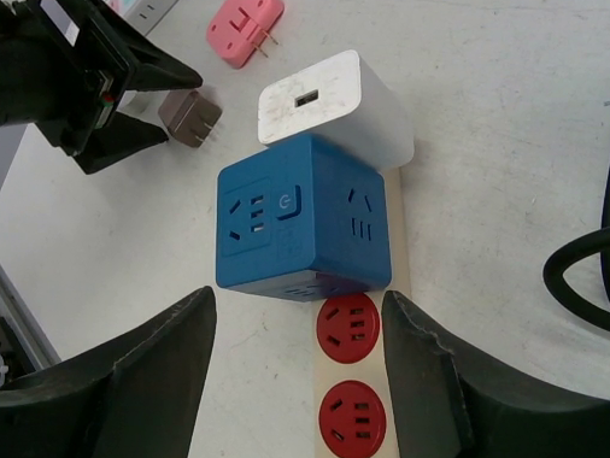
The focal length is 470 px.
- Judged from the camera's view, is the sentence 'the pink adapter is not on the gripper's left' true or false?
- false
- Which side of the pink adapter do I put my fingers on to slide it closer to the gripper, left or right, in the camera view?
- left
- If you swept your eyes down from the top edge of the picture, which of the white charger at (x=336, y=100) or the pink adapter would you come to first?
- the pink adapter
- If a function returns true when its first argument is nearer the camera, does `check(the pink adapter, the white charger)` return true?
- no
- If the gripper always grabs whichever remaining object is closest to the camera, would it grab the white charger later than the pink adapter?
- no
